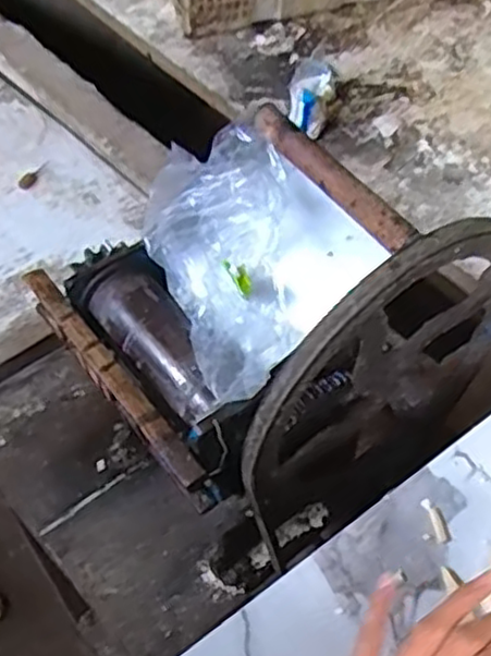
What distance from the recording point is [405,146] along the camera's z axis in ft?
3.465

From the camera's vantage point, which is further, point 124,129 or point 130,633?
point 124,129

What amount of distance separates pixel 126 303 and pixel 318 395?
0.163 metres

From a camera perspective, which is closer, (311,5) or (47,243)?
(47,243)

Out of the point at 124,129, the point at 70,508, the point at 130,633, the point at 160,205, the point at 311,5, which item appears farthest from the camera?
the point at 311,5

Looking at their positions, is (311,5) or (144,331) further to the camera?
(311,5)

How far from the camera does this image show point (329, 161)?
535 mm

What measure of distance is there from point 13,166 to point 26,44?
0.299 meters

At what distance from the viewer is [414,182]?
3.306ft

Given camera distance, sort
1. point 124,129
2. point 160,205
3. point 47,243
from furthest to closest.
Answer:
1. point 124,129
2. point 47,243
3. point 160,205

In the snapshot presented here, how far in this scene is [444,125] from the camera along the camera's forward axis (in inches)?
42.89

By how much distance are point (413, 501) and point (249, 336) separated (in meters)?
0.165

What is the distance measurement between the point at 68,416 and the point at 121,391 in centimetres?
26.6

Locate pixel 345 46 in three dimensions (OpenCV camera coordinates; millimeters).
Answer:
(160, -441, 1218)

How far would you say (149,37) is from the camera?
120.8 centimetres

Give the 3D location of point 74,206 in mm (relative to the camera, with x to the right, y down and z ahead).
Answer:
(-225, -157, 1014)

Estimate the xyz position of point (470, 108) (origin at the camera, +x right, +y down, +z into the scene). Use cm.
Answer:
(33.4, -32.1, 112.0)

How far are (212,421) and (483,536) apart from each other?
18.8cm

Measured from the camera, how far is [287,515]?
68.2 centimetres

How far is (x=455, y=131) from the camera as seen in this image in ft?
3.546

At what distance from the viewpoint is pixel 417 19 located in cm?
127.3

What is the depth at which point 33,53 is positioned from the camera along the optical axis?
1.220m

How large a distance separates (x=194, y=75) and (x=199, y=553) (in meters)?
0.764
